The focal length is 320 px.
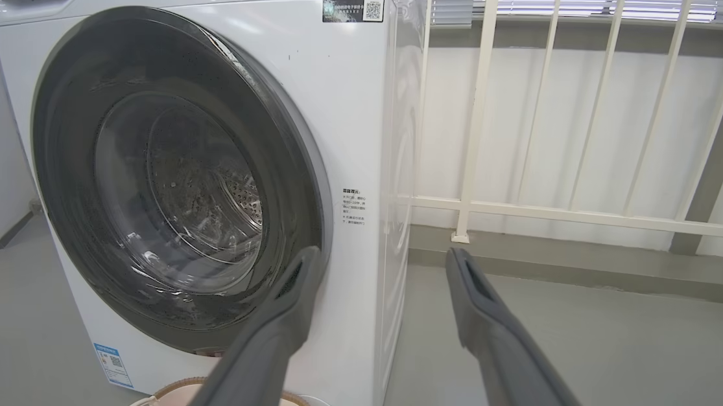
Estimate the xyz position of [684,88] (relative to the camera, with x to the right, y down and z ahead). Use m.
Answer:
(1.191, -0.428, 1.123)

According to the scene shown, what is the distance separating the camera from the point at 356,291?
449 millimetres

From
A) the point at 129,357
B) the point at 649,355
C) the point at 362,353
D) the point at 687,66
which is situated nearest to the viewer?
the point at 362,353

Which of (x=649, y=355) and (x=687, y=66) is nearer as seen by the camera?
(x=649, y=355)

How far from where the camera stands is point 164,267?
55.4cm

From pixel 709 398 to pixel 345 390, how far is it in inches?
35.04

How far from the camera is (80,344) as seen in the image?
84.0 centimetres

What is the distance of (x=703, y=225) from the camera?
1.155 meters

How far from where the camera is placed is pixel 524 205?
1.346 metres

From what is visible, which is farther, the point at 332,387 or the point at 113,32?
the point at 332,387

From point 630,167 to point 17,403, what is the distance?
1998 millimetres

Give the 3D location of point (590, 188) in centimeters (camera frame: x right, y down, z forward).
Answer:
(93.0, -6.2, 126.0)

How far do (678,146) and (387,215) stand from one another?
1.416 meters

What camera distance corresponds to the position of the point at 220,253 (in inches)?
21.80

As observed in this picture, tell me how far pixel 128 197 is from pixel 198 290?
20.8cm

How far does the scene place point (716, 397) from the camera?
65.4 cm

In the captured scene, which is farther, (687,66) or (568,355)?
(687,66)

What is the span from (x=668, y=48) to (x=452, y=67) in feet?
2.462

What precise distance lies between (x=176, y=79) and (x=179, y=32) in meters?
0.062

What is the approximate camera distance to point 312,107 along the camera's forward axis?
39.5 centimetres

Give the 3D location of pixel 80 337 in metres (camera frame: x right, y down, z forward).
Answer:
(-0.795, 0.378, 0.865)

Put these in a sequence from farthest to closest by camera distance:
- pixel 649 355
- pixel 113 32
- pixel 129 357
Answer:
pixel 649 355
pixel 129 357
pixel 113 32

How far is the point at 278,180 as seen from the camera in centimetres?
38.5
